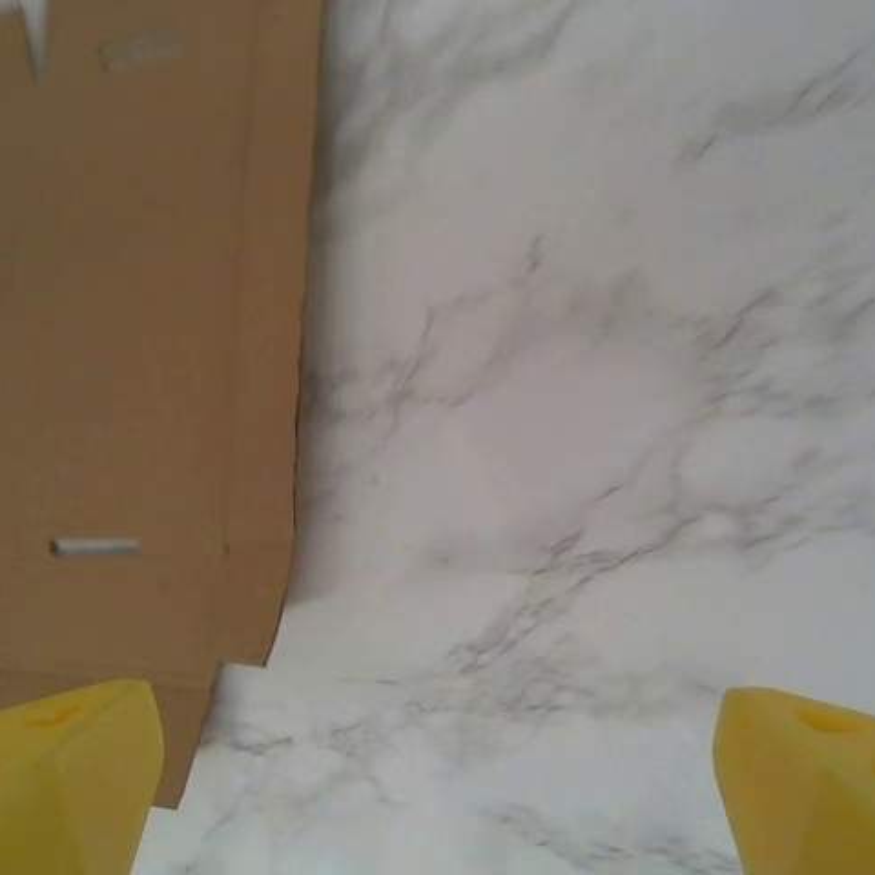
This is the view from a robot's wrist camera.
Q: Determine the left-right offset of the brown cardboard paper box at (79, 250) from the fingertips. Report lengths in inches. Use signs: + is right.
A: -7.8
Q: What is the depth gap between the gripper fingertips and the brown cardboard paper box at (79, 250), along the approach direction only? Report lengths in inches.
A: 12.8
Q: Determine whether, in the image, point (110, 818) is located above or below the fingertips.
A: below
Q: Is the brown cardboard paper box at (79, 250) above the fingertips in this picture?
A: yes
